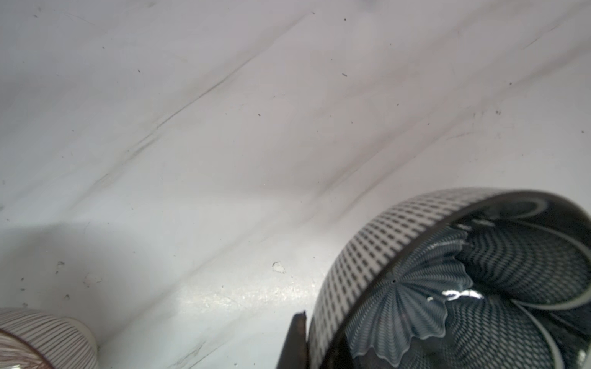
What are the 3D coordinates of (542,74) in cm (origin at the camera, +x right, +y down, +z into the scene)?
(19.5, -8.1, 18.8)

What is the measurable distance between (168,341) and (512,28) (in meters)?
0.348

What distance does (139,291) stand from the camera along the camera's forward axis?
0.201 meters

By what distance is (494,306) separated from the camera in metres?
0.109

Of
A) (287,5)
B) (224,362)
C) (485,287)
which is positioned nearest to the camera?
(485,287)

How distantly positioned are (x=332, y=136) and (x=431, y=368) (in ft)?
0.465

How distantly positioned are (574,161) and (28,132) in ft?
1.354

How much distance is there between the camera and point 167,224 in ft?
0.647

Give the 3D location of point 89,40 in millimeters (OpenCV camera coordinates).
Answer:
(-143, -94, 188)

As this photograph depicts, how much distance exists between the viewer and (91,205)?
7.72 inches

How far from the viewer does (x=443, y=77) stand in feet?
0.618

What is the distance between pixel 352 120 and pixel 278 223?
0.303 ft

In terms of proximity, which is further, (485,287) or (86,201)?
(86,201)

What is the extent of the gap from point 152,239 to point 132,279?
0.032 metres

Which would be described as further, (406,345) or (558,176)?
(558,176)

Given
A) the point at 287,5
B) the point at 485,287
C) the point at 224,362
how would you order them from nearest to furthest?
the point at 485,287 < the point at 287,5 < the point at 224,362

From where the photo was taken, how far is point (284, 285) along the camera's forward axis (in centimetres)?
20.1

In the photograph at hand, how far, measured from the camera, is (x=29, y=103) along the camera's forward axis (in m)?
0.191

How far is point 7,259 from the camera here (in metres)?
0.200

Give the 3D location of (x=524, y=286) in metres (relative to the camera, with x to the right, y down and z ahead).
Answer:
(0.094, 0.039, 0.099)

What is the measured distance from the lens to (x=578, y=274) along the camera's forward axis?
84mm

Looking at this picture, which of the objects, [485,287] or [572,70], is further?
[572,70]
